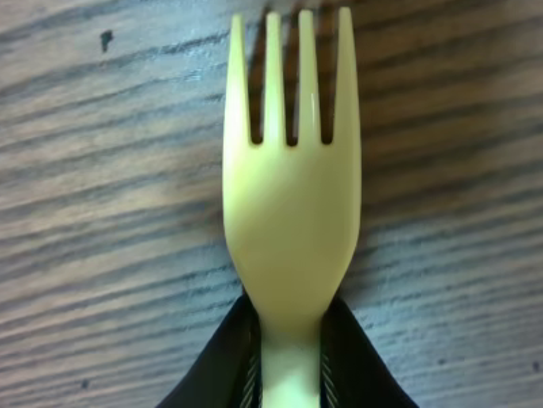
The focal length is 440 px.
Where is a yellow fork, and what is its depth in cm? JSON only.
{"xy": [289, 185], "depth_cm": 8.0}
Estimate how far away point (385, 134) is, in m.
0.082
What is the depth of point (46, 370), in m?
0.107
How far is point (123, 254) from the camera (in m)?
0.094
